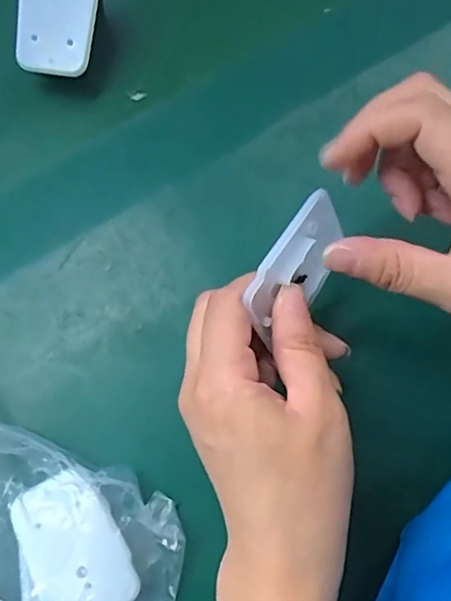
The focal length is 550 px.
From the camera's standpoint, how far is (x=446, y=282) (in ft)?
0.695

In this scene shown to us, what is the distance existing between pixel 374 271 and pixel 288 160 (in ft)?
0.429

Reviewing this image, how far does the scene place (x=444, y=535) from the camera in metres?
0.227

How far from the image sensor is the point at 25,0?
31.7 cm

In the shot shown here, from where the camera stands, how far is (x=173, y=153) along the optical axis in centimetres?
33.1

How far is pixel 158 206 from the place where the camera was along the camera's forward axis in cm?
31.9

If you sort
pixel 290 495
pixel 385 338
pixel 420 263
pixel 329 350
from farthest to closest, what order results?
1. pixel 385 338
2. pixel 329 350
3. pixel 420 263
4. pixel 290 495

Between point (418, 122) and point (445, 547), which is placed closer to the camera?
point (418, 122)

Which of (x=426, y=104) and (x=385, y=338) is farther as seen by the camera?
(x=385, y=338)

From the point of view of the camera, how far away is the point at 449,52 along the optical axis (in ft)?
1.118

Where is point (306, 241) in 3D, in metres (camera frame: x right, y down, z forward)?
(0.035, -0.025, 0.238)

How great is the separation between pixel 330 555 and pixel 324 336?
0.094 meters

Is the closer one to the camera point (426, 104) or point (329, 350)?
point (426, 104)

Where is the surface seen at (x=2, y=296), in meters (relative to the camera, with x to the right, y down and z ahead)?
(-0.121, -0.002, 0.302)

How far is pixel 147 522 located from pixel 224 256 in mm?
144

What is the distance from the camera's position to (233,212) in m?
0.316

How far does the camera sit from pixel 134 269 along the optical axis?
309 millimetres

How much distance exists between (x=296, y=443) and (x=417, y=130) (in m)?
0.123

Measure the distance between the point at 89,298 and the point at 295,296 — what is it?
127 millimetres

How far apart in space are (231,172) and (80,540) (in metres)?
0.216

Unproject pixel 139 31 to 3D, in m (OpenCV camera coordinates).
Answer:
(-0.176, -0.552, 1.137)

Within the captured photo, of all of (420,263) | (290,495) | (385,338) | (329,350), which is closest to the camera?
(290,495)

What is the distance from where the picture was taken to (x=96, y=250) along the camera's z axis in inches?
12.20
